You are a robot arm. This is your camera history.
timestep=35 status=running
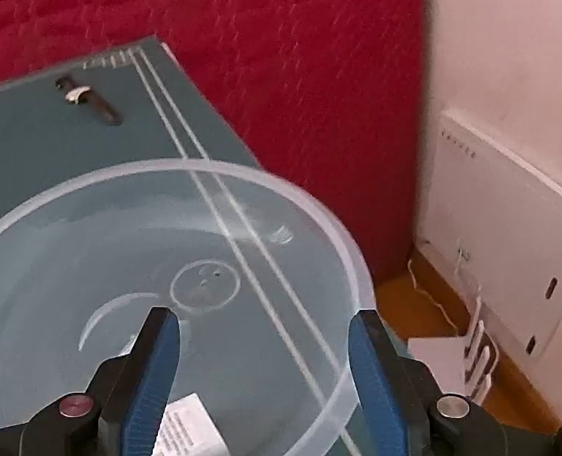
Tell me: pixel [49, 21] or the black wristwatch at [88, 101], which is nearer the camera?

black wristwatch at [88, 101]

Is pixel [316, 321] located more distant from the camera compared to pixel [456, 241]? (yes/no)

no

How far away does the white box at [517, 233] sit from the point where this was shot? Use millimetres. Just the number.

727

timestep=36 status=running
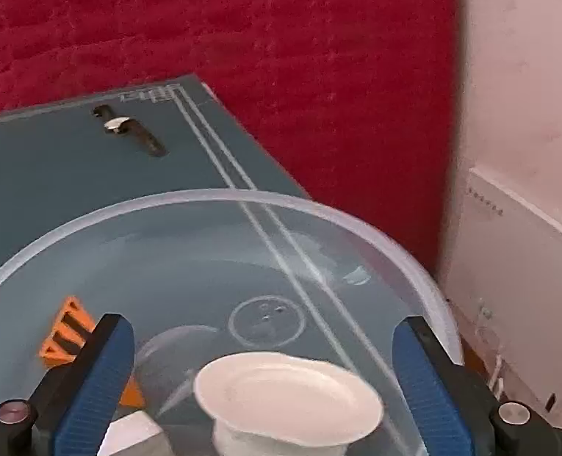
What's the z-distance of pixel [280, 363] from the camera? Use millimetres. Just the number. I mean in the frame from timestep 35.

202

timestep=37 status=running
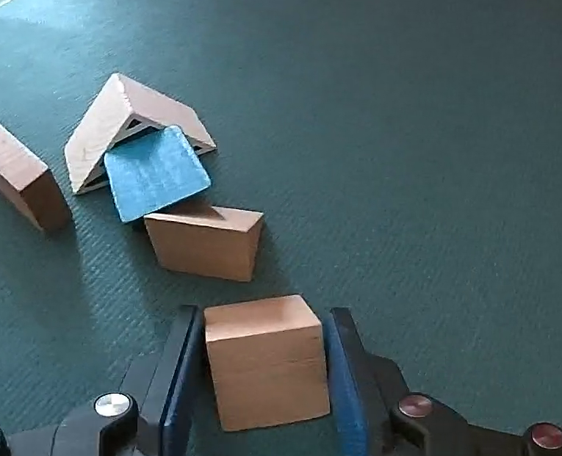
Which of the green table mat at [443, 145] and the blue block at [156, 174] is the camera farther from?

green table mat

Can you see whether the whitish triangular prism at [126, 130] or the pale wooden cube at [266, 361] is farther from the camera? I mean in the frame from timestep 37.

whitish triangular prism

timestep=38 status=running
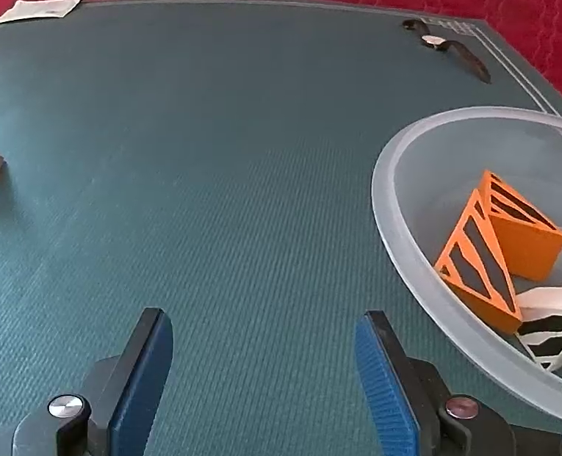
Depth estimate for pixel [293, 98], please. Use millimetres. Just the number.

339

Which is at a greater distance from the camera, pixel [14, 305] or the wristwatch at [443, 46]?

wristwatch at [443, 46]

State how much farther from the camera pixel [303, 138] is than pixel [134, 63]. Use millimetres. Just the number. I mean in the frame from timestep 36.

143

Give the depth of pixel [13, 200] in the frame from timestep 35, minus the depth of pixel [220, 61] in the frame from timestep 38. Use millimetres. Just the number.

-80

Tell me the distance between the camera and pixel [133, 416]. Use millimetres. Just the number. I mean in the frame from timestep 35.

76

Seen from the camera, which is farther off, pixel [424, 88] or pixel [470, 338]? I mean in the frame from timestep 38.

pixel [424, 88]

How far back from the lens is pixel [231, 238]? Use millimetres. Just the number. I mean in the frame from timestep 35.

267

